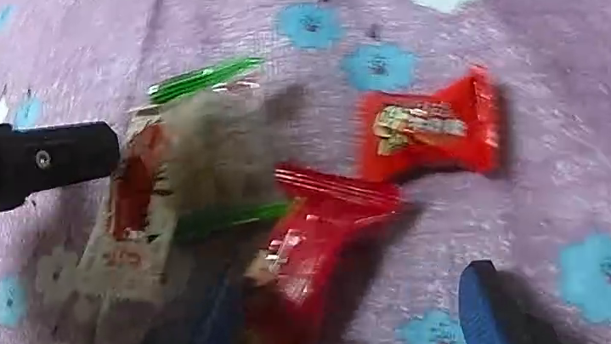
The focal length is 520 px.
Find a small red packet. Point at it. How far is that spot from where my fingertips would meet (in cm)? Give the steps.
Where the fingertips would meet: pixel (355, 280), depth ≈ 12.9 cm
Small red packet: pixel (408, 134), depth ≈ 14.0 cm
Ahead = object depth - fingertip depth = 14.0 - 12.9 = 1.1 cm
Right of the fingertips ≈ 1.4 cm
Down from the fingertips ≈ -3.7 cm
Distance = sqrt(ahead^2 + right^2 + down^2) = sqrt(1.1^2 + 1.4^2 + (-3.7)^2) = 4.1 cm
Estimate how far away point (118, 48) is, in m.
0.213
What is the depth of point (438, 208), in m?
0.138
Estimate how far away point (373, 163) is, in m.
0.144
